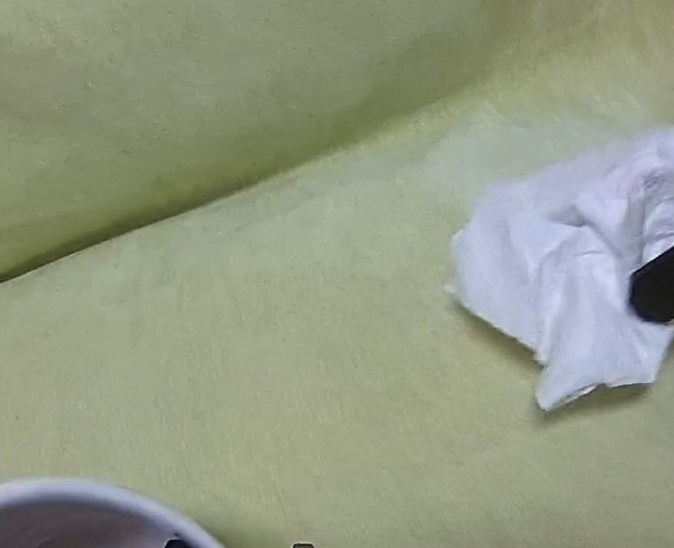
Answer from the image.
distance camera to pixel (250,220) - 44.2 centimeters
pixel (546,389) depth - 26.4 centimeters
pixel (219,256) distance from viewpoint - 41.7 centimeters
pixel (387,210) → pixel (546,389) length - 18.0 centimeters
